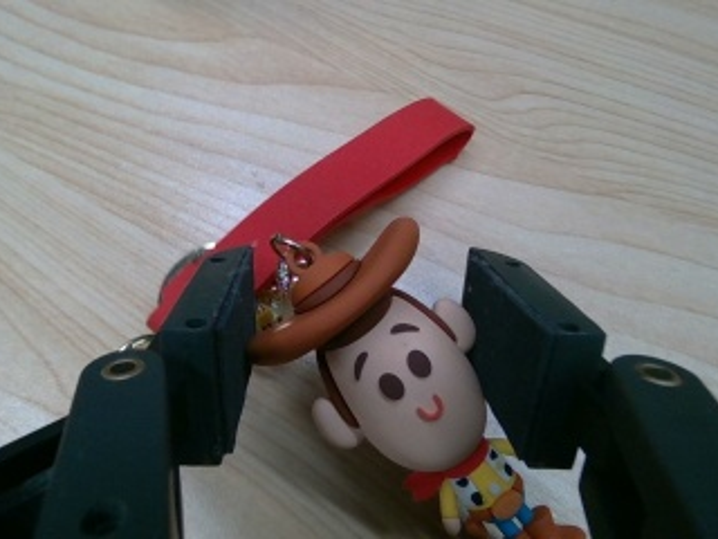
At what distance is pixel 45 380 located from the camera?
11.6 cm

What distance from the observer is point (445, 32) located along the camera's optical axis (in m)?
0.183

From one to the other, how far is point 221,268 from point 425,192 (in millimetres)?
80

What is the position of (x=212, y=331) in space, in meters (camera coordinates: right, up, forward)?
(-0.021, -0.009, 0.068)

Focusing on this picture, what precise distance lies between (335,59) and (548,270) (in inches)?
4.01

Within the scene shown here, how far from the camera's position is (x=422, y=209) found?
0.147m

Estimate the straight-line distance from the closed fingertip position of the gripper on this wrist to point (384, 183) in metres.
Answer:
0.034

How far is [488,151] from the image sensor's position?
158 millimetres

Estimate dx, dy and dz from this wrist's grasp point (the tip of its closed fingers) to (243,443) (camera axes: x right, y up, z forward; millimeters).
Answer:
(-27, -35, 1)

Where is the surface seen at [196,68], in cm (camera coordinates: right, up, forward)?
(-5.7, 7.1, 16.7)

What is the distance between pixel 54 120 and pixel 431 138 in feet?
0.401

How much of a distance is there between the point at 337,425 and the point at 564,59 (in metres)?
0.161

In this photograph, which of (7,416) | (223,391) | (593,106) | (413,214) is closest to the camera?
(223,391)

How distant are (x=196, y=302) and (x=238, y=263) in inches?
0.60

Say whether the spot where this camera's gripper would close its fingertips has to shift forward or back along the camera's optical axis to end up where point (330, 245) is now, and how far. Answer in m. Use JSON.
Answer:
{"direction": "forward", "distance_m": 0.027}

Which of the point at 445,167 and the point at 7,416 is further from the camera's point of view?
the point at 445,167

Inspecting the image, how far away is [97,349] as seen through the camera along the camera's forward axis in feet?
0.397

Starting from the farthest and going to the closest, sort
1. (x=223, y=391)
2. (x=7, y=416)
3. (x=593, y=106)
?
(x=593, y=106) → (x=7, y=416) → (x=223, y=391)

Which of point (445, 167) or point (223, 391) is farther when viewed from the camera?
point (445, 167)

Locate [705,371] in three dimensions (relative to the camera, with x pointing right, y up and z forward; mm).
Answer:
(88, -26, 131)

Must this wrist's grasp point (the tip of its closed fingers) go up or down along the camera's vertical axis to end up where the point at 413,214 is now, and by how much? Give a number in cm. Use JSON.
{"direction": "up", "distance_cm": 2.3}

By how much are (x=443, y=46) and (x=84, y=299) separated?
5.80 inches

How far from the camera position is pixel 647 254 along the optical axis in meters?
0.145

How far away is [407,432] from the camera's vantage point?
74 millimetres

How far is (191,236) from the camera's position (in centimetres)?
13.7

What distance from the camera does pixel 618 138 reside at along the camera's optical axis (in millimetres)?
164
